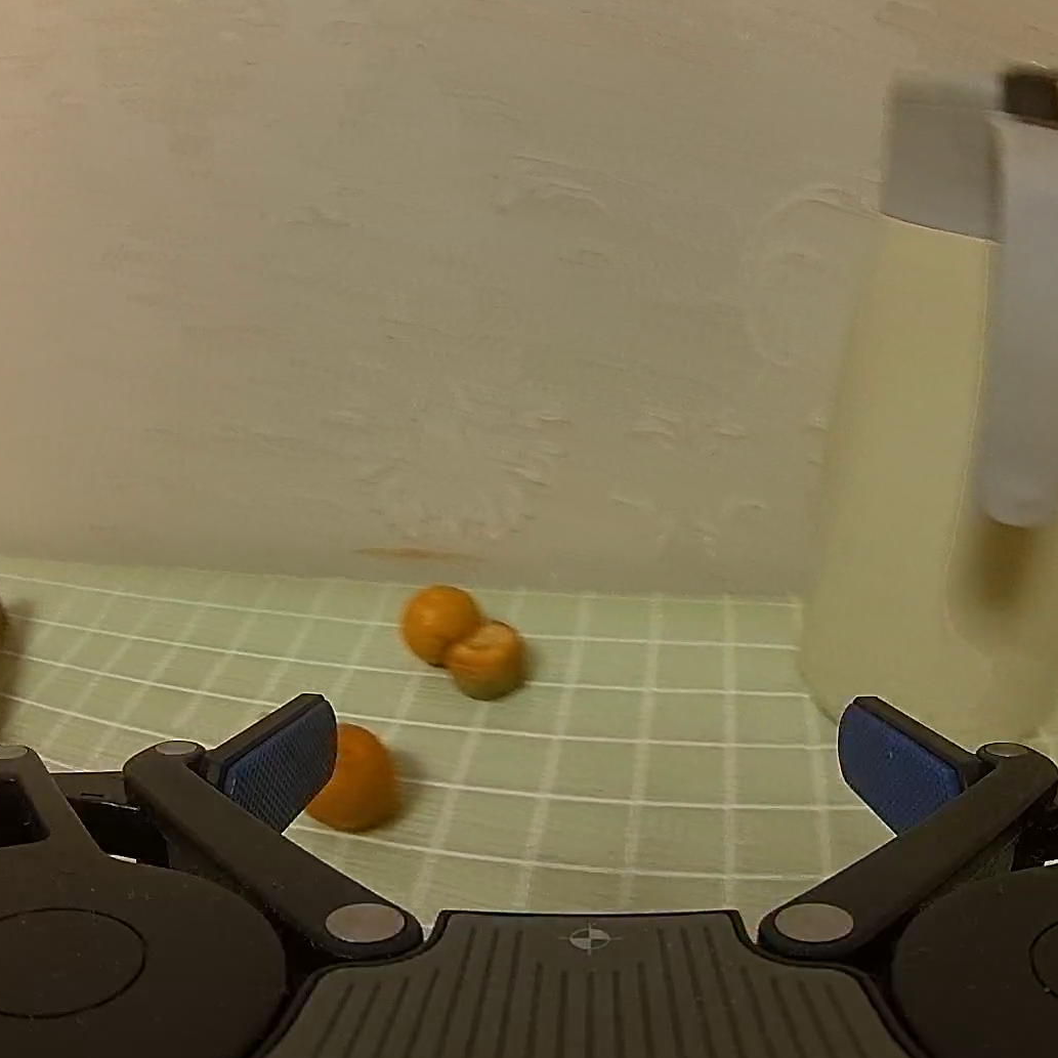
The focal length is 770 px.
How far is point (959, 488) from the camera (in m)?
0.231
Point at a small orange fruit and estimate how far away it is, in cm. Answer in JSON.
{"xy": [439, 617], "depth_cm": 35.3}
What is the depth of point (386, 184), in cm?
34.5
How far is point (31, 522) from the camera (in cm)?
48.9
